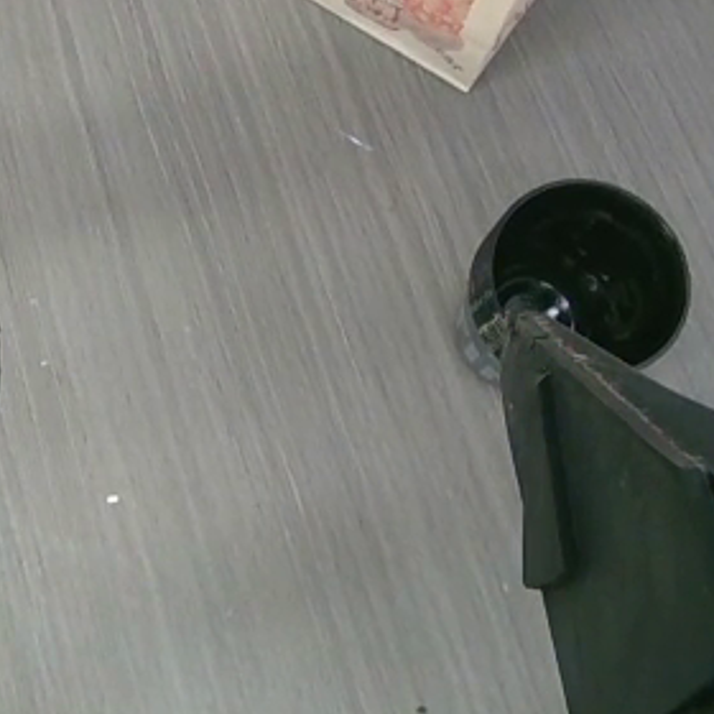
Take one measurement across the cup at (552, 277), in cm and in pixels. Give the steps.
Real size ≈ 9.4 cm
Endpoints: (468, 284), (687, 266)
Size in pixels = √((687 − 468)² + (284 − 266)²) = 220 px
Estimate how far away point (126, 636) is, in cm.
49.5
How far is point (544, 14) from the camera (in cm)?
61.5
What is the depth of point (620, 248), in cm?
46.3
